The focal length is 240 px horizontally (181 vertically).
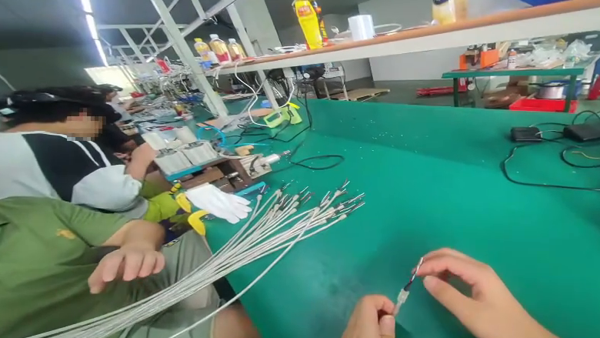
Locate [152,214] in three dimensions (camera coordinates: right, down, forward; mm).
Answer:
(-546, 213, 1270)

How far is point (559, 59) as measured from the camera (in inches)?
51.51

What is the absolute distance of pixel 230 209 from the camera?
2.234ft

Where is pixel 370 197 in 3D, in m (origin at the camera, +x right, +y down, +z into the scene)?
(0.165, 0.089, 0.565)

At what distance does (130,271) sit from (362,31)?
0.708 meters

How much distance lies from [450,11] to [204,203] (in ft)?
2.451

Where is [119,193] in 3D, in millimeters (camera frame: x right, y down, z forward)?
(-592, 91, 1132)

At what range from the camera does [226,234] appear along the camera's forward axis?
68.1 cm

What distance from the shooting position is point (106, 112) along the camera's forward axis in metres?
1.264

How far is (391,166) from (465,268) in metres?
0.445

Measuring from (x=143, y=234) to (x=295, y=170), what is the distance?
0.393 meters

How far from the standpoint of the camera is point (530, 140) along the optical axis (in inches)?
22.19

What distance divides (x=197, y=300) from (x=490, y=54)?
314.2 cm

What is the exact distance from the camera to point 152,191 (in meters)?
1.415

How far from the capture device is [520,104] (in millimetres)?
2019

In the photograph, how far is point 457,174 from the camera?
54.7cm

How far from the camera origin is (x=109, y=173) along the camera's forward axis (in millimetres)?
1104
